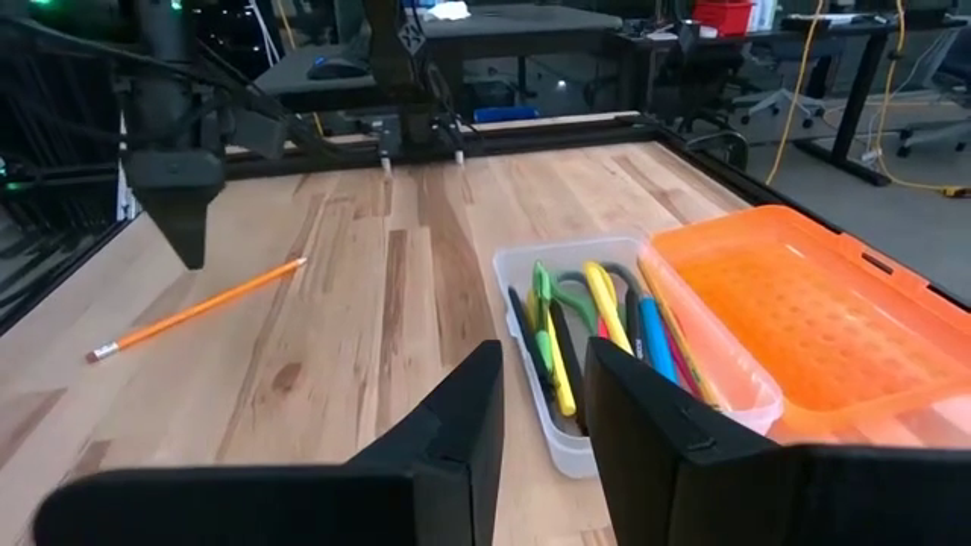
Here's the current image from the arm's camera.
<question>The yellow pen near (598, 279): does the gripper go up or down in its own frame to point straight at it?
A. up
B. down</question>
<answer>B.</answer>
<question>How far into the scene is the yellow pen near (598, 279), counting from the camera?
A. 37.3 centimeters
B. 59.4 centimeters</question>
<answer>A.</answer>
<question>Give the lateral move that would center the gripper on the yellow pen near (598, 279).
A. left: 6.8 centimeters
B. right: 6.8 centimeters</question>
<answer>B.</answer>
